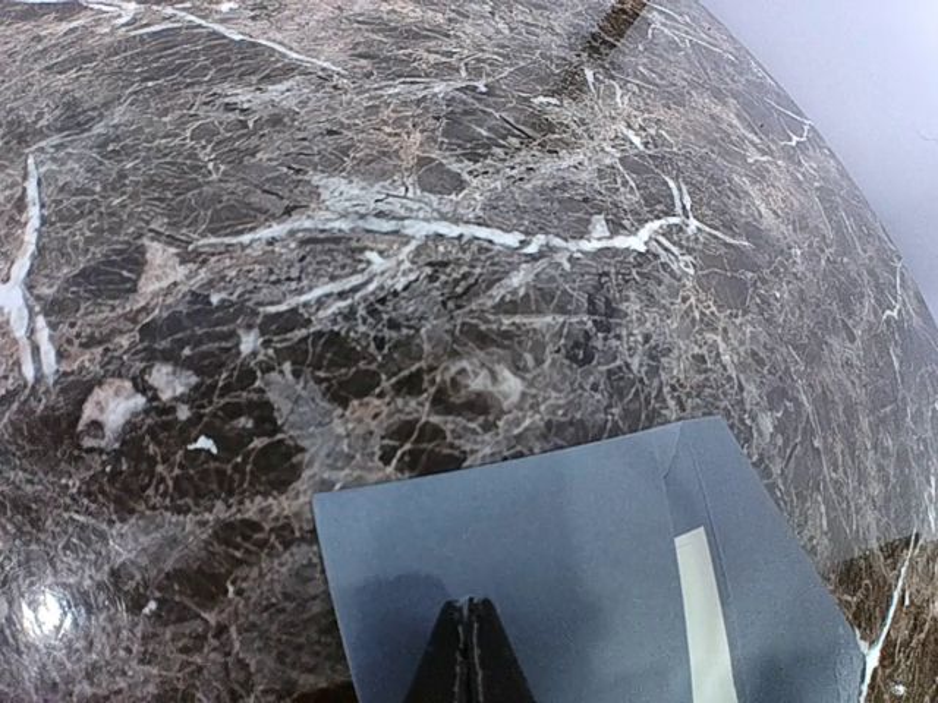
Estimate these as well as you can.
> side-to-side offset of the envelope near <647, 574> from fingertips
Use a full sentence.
Centering the tool tip on the envelope near <647, 574> calls for a sideways translation of 48mm right.
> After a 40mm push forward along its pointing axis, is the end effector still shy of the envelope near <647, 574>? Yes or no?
no
